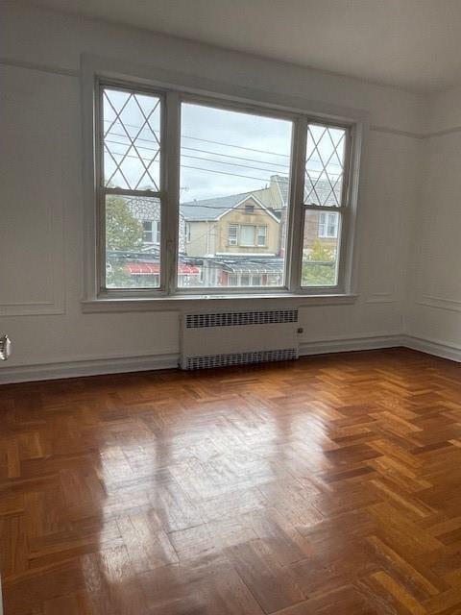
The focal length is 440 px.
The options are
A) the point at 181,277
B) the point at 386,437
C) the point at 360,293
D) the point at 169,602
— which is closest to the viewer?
the point at 169,602

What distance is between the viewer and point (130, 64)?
3.63 metres

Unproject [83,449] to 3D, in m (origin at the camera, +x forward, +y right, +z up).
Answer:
(2.55, -0.85, -0.82)

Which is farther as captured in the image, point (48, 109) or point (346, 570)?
point (48, 109)

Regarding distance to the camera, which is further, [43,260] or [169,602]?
[43,260]

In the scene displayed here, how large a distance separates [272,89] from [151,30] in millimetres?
1218

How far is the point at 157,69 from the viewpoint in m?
3.73

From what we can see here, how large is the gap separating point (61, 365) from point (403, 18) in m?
3.86

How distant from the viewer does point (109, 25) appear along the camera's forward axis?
3535 millimetres

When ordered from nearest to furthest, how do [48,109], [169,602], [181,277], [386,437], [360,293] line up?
[169,602], [386,437], [48,109], [181,277], [360,293]

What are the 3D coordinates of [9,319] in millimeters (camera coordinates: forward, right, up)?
(3527, -1769, -96)

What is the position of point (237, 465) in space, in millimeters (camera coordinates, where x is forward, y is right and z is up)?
(2436, 40, -872)

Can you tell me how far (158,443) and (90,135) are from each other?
2494mm

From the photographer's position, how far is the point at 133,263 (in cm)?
400

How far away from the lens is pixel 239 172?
4.35 meters

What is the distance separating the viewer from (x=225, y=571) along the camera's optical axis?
165cm

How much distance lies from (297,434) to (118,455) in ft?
3.67

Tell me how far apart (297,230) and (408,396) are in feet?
6.55

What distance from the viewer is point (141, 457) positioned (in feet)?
8.10

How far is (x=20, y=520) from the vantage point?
1.90 meters

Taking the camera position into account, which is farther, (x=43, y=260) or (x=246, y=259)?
(x=246, y=259)

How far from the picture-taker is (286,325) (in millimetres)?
4555

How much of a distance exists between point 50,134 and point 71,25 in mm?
848
